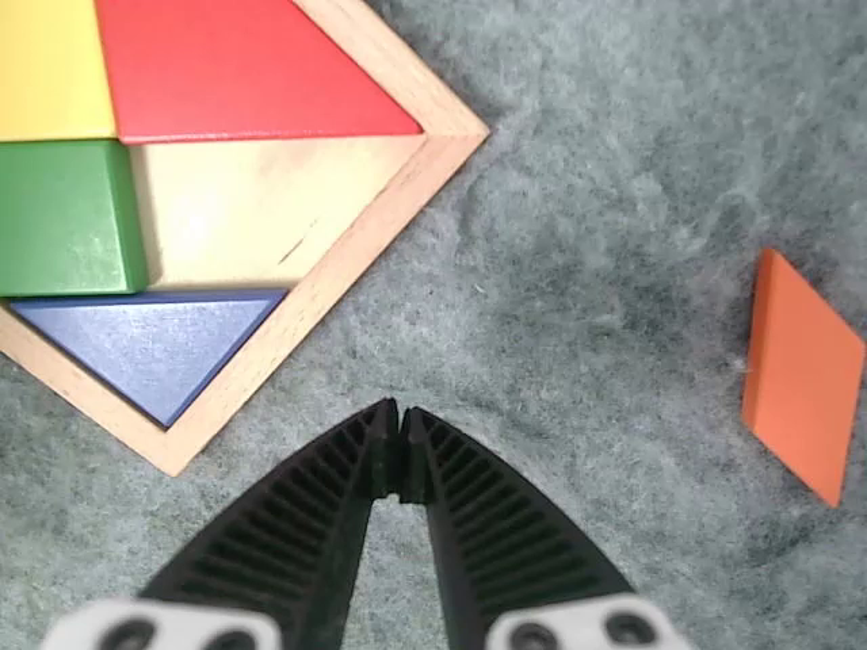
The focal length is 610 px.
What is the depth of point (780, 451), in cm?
16.1
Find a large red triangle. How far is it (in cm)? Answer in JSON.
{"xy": [199, 68], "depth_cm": 13.4}
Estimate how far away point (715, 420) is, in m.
0.166
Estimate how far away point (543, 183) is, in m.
0.148
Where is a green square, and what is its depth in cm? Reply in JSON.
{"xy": [71, 233], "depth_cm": 14.3}
